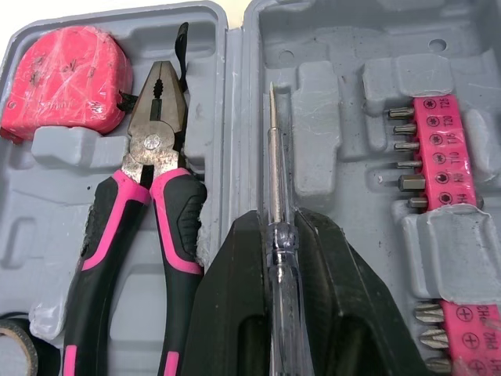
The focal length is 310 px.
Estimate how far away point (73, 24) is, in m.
0.161
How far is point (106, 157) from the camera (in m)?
0.139
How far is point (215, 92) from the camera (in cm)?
13.4
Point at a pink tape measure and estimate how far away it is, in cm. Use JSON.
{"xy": [63, 78], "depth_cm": 14.7}
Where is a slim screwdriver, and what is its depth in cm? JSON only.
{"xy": [273, 173], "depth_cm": 11.5}
